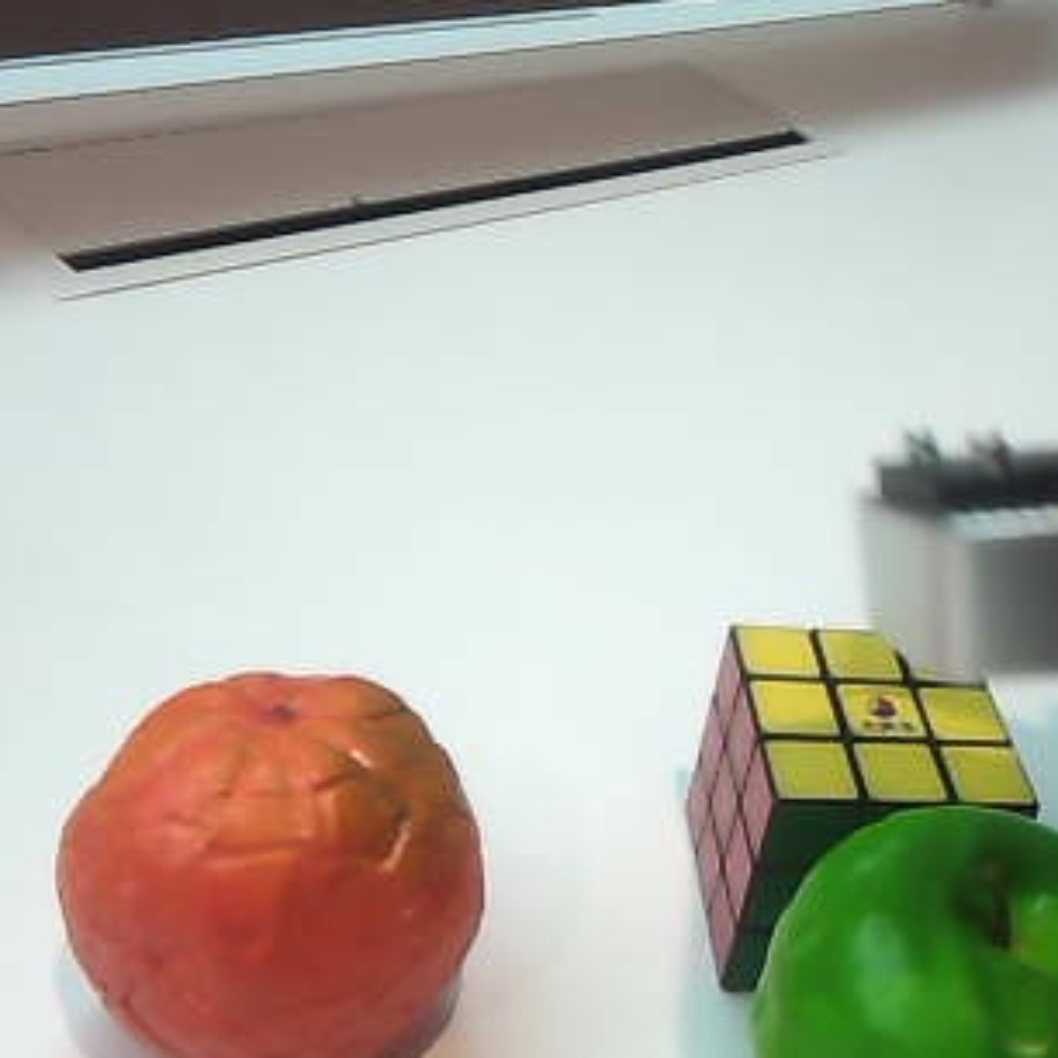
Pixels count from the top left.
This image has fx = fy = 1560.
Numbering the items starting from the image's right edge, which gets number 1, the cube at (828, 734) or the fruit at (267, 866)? the cube
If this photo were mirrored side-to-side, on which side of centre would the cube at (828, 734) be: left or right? left
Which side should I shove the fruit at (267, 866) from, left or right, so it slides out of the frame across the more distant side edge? left
